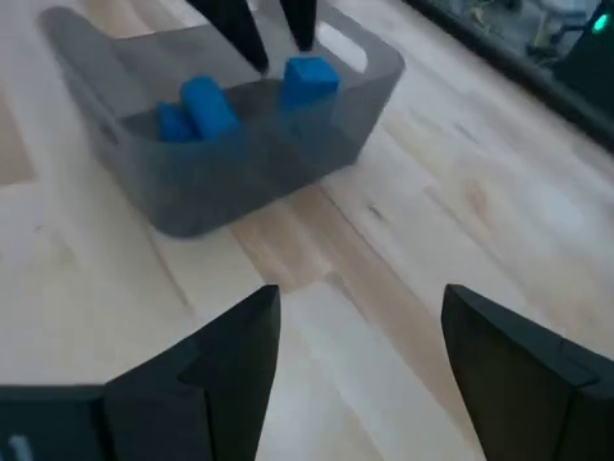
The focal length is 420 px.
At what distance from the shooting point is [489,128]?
454mm

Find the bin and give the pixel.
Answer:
(244,173)

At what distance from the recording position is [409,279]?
0.293 metres

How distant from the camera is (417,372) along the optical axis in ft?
0.816

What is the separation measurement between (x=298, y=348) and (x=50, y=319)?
133 millimetres

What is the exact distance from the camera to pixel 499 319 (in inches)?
3.20

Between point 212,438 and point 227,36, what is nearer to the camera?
point 212,438

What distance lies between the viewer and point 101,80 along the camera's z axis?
0.274 m

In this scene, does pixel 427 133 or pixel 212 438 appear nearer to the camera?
pixel 212 438

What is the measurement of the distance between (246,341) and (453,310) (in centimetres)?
5.1

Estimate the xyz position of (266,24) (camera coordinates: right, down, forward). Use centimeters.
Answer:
(-3.2, -16.3, 33.1)

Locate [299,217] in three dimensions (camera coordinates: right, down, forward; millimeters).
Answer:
(-5, -10, 307)

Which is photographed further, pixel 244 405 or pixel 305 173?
pixel 305 173

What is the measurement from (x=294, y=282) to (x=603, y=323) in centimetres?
24.3

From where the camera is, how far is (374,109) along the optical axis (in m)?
0.305

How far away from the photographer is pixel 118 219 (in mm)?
271

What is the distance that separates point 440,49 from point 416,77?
107 millimetres

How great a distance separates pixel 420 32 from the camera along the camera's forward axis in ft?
1.896
